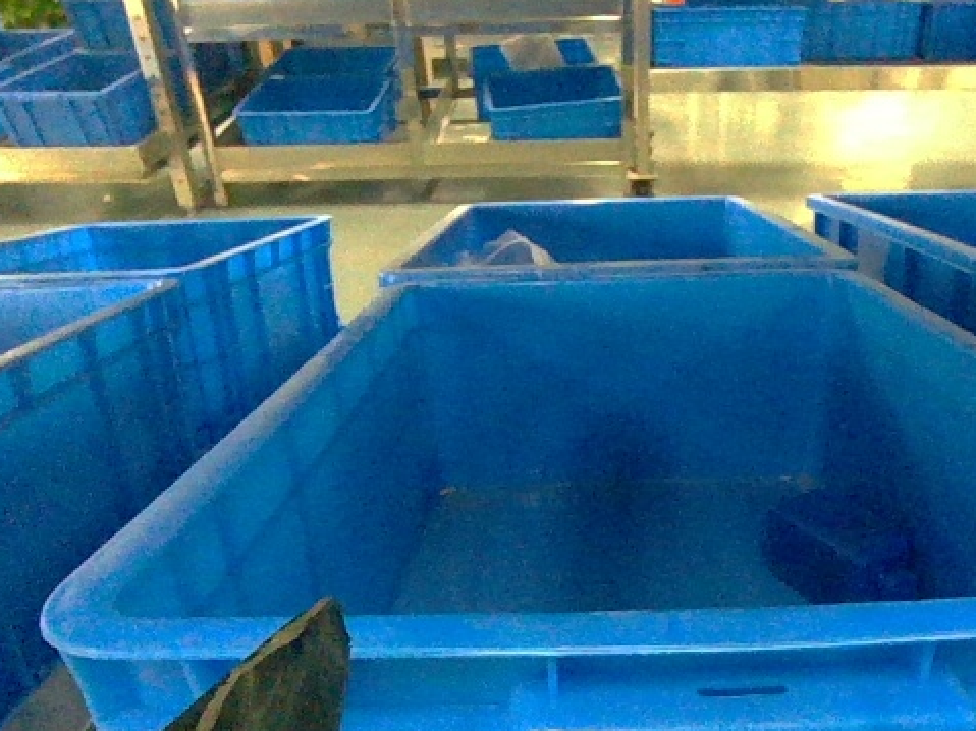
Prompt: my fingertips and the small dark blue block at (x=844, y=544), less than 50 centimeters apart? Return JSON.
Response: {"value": true}

